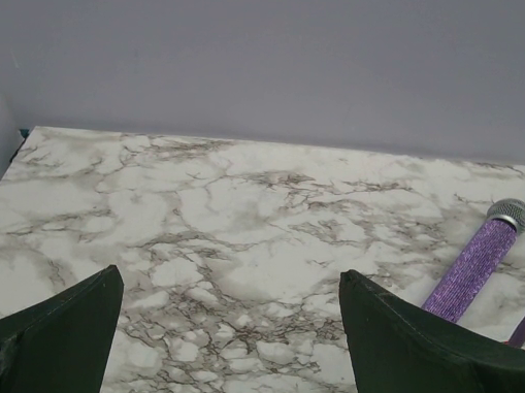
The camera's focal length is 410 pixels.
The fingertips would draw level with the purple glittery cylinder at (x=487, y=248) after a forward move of 205 millimeters.
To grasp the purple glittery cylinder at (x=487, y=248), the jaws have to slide right.
